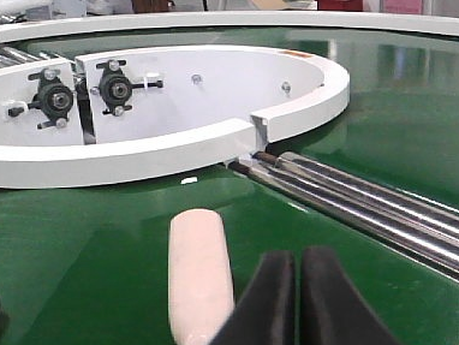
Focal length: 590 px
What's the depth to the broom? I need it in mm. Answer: Roughly 352 mm.
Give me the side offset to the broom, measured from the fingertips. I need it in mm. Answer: Left 52 mm.
